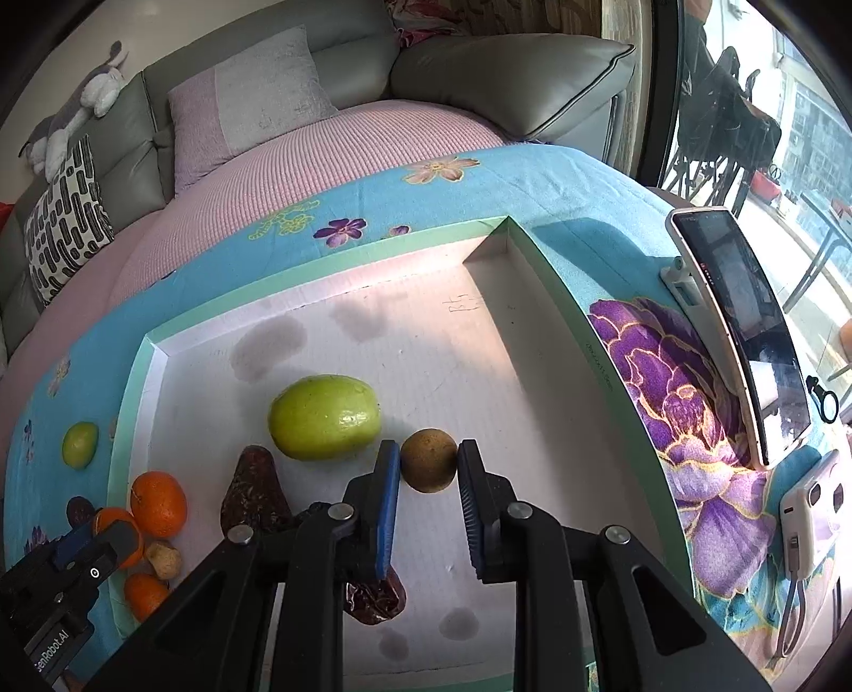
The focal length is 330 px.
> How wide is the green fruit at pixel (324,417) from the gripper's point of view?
About 3.5 cm across.
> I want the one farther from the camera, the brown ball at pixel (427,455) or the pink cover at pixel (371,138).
The pink cover, by depth.
